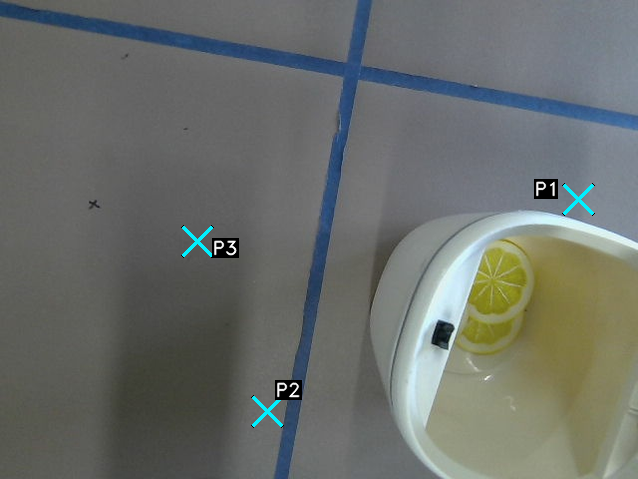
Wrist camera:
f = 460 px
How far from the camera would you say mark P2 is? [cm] 34.9
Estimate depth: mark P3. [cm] 34.0
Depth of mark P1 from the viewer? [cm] 34.4
